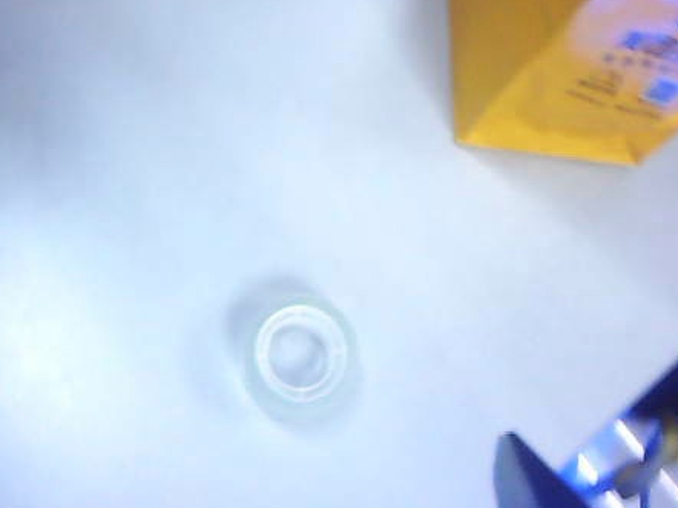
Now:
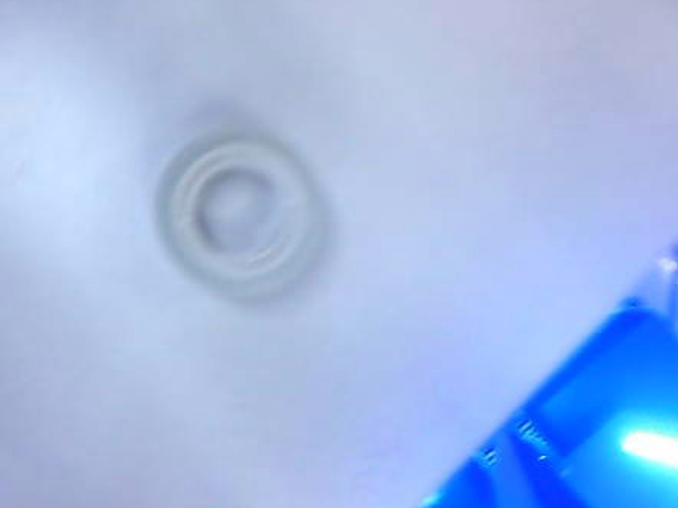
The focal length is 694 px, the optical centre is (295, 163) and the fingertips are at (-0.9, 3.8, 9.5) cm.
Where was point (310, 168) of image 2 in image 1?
[352, 328]
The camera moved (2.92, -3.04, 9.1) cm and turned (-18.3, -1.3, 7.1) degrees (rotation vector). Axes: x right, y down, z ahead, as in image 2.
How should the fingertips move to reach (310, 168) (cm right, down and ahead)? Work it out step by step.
In image 1: (352, 328)
Lens distortion: small
Without the rotation = (352, 328) rotated by (18.3, 1.3, -7.1) degrees = (372, 95)
Disparity in y = 95 − 168 = -73 px
Pixels from centre = 95 − 163 = -68 px
Depth = (focal length × move down − pixels from centre × move ahead) / disparity = (694 × (-3.04) − (-68) × 9.1) / (-73) = (-2109.76 − (-618.8)) / (-73) = -1490.96 / (-73) = 20.4 cm
Right of the camera = (x − centre x) × depth / focal length = (310 − 295) × 20.4 / 694 = 0.4 cm
Down from the camera = (y − centre y) × depth / focal length = (168 − 163) × 20.4 / 694 = 0.1 cm
Offset = (right, down, depth) − fingertips = (0.4, 0.1, 20.4) − (-0.9, 3.8, 9.5) = (1.3, -3.7, 10.9) cm
Between the fingers? no
